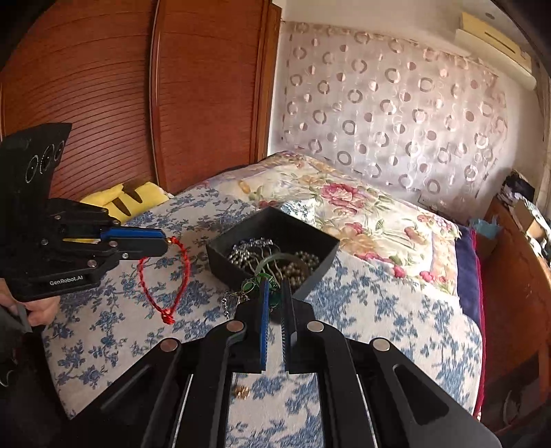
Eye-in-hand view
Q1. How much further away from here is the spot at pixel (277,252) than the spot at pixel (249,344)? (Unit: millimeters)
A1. 241 millimeters

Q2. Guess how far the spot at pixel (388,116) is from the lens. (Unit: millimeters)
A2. 1511 millimeters

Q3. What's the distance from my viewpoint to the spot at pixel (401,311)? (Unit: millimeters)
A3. 254 millimeters

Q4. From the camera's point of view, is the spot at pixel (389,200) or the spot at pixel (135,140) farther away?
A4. the spot at pixel (389,200)

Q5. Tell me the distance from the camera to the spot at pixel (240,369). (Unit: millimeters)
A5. 66 millimeters

